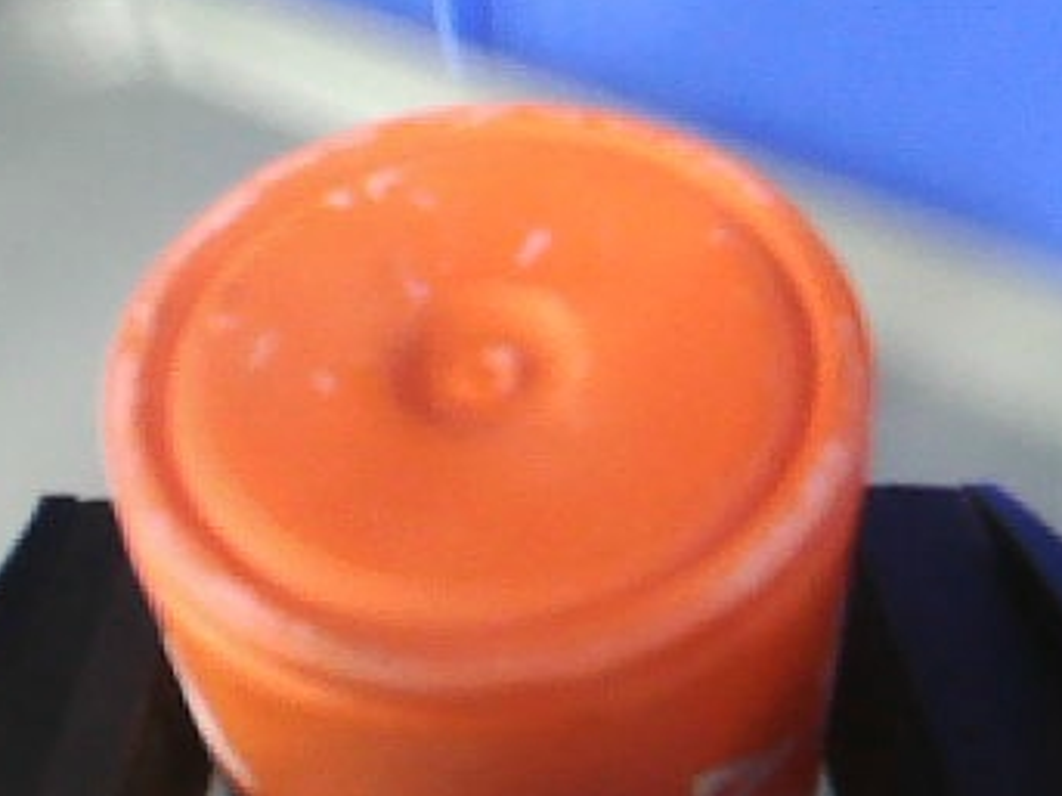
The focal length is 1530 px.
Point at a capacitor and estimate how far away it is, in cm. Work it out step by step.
Pixel: (487, 419)
Edge pixels: (125, 538), (856, 538)
Apparent size = 856 - 125 = 731 px
Actual size ~ 3.7 cm
Distance = focal length * actual size / apparent size = 1530 * 3.7 / 731 = 7.7 cm
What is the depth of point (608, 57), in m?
0.248
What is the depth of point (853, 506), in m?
0.079
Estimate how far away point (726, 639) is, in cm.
7.4
